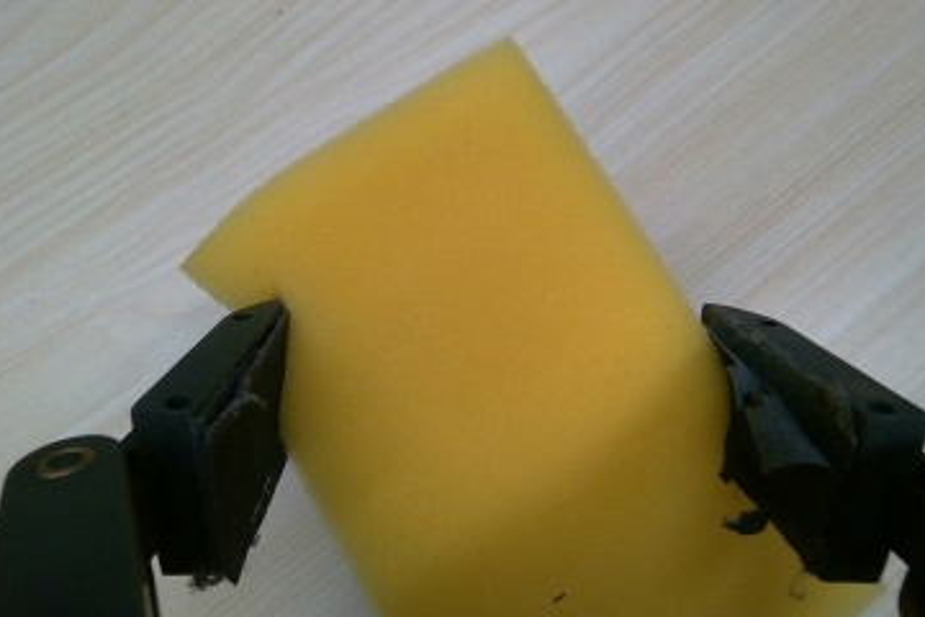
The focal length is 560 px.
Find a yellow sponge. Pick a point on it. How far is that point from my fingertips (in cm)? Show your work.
Where the fingertips would meet: pixel (497, 345), depth: about 11.4 cm
Yellow sponge: pixel (504, 397), depth: about 9.2 cm
Ahead = object depth - fingertip depth = 9.2 - 11.4 = -2.2 cm
Right of the fingertips: about -0.1 cm
Down from the fingertips: about 0.7 cm
Straight-line distance = sqrt(ahead^2 + right^2 + down^2) = sqrt((-2.2)^2 + (-0.1)^2 + 0.7^2) = 2.3 cm
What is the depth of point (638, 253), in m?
0.101
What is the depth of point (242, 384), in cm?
7.7
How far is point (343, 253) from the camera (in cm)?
10.2
